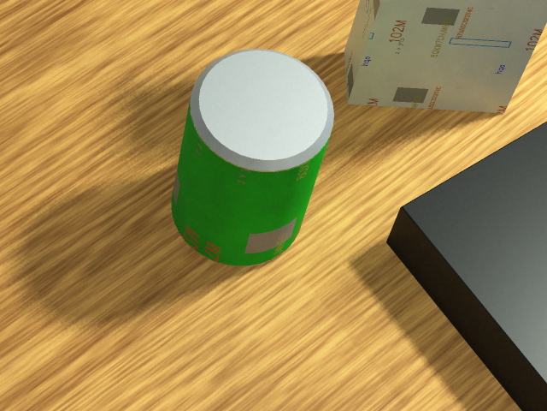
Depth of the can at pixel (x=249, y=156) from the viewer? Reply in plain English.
The can at pixel (x=249, y=156) sits 88.9 centimeters from the camera.
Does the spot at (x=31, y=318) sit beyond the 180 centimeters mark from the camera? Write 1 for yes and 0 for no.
0
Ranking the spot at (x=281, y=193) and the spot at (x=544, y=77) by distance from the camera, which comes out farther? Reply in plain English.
For the spot at (x=281, y=193) versus the spot at (x=544, y=77), the deeper object is the spot at (x=544, y=77).
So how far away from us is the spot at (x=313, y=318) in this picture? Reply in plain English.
The z-distance from the camera to the spot at (x=313, y=318) is 97.4 centimeters.
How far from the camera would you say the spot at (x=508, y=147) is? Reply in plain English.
The z-distance from the camera to the spot at (x=508, y=147) is 99.8 centimeters.
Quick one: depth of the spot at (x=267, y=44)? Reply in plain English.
The camera sees the spot at (x=267, y=44) at a depth of 106.0 centimeters.
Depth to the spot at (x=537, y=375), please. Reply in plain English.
The picture puts the spot at (x=537, y=375) at a depth of 93.1 centimeters.
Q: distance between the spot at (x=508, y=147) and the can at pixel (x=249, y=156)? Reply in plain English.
The vector from the spot at (x=508, y=147) to the can at pixel (x=249, y=156) has a length of 18.0 centimeters.
